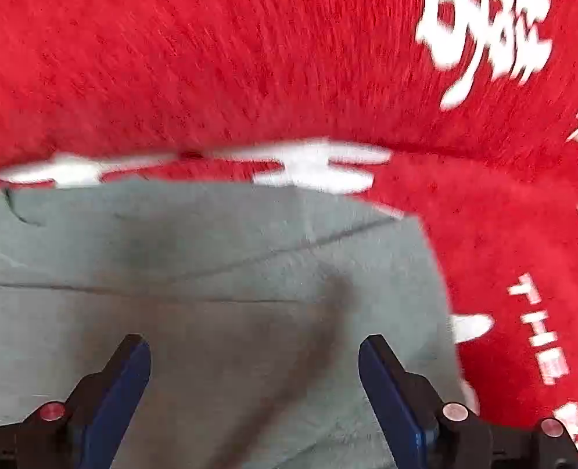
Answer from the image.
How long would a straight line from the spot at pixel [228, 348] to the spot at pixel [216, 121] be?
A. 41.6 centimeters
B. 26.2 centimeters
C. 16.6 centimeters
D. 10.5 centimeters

C

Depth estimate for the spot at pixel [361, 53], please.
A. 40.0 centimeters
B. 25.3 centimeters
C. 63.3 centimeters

B

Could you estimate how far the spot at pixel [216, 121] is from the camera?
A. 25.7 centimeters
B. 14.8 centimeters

A

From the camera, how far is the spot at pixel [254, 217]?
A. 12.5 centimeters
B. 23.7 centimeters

B

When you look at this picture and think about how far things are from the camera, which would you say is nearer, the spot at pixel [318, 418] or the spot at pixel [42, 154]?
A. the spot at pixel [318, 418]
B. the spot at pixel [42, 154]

A

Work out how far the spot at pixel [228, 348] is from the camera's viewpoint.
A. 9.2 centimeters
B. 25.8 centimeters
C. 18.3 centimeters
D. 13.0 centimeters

C

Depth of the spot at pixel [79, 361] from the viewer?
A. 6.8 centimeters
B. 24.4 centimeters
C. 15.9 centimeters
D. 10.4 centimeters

C

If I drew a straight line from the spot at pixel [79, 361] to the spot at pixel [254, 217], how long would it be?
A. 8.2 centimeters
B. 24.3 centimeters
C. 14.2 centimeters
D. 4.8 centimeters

C

